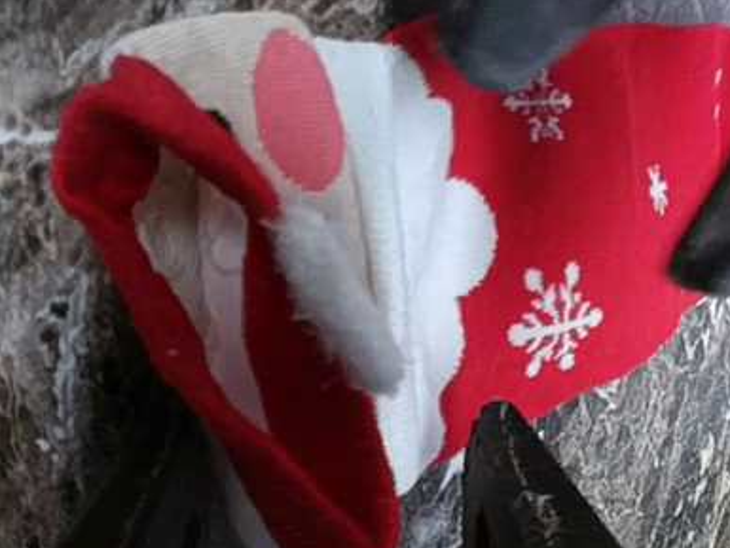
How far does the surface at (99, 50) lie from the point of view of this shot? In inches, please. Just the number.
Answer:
3.1
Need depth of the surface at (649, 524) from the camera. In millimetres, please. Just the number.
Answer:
188
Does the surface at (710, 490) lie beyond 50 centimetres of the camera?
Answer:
nope
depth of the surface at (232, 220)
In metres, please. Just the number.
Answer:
0.080
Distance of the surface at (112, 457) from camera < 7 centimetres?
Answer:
nope
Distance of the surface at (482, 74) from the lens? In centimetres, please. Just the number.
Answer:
7.5
